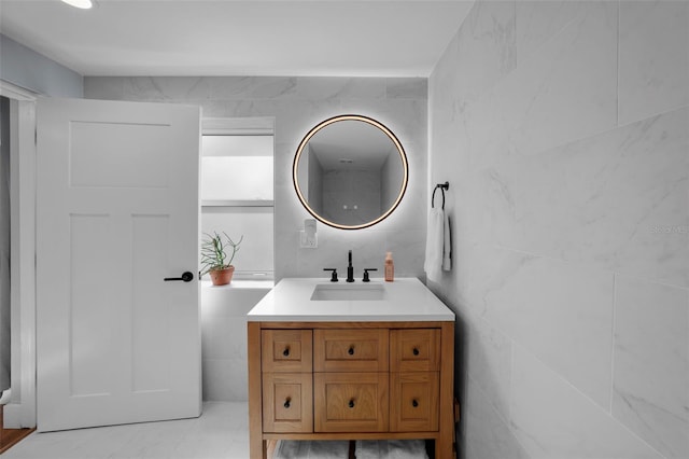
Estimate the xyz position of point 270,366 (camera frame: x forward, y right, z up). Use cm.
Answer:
(162, -33, -62)

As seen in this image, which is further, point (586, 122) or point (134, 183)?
point (134, 183)

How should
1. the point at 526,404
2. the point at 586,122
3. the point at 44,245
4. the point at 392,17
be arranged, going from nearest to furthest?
the point at 586,122 < the point at 526,404 < the point at 392,17 < the point at 44,245

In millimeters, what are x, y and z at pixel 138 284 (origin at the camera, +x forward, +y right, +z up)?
(2188, -1251, -336)

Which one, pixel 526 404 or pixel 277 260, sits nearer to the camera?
pixel 526 404

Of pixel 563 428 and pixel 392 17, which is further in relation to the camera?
pixel 392 17

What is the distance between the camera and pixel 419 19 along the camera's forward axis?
1683 millimetres

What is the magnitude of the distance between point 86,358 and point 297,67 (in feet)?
7.13

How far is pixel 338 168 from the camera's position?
2387 millimetres

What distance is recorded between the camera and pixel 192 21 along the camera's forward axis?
1704 mm

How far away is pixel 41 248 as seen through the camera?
210 cm

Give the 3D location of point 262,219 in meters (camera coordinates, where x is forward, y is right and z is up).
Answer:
(2.63, -0.60, 0.07)

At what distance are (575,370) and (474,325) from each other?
0.69 metres

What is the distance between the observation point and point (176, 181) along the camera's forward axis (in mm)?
2201

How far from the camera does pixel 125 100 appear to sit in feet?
7.91

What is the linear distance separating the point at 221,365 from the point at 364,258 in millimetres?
1215

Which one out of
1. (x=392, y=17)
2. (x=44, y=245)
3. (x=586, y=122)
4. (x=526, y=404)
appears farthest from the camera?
(x=44, y=245)

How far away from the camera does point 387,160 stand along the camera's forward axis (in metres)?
2.40

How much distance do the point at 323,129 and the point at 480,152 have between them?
47.7 inches

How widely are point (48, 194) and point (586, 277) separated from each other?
8.63 feet

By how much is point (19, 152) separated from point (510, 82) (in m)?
2.61

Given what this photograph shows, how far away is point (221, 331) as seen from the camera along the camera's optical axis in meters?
2.44

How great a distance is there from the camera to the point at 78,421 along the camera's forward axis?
7.04 feet
